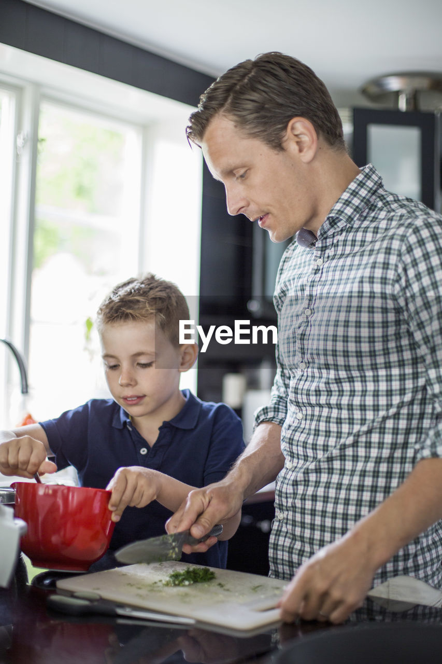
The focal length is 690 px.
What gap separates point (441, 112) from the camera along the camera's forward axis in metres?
3.65

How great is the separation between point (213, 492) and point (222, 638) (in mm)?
336

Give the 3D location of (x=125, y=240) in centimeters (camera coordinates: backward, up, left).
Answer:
(-352, 46, 48)

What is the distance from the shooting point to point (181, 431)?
4.63 ft

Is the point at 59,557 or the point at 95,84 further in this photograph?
the point at 95,84

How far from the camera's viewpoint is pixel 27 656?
692 mm

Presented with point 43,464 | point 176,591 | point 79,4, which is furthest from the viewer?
point 79,4

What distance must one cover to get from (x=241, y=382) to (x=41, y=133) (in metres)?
1.51

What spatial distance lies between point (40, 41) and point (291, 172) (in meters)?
1.84

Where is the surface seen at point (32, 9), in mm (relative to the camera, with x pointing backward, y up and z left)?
(-2566, 1195, 697)

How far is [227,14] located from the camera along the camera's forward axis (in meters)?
2.65

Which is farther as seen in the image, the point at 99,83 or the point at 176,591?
the point at 99,83

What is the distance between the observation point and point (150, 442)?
1.42 m

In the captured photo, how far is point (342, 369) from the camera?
3.55ft

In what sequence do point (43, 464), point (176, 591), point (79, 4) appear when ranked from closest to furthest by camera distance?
1. point (176, 591)
2. point (43, 464)
3. point (79, 4)

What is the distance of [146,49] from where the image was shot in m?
3.00

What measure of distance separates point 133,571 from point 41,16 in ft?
7.46

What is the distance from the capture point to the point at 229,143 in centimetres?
117

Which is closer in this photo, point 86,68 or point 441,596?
point 441,596

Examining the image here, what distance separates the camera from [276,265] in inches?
139

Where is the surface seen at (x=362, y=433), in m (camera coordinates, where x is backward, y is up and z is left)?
(-1.04, -0.15, -0.21)

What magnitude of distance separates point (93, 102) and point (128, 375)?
222 centimetres

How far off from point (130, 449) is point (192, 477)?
5.6 inches
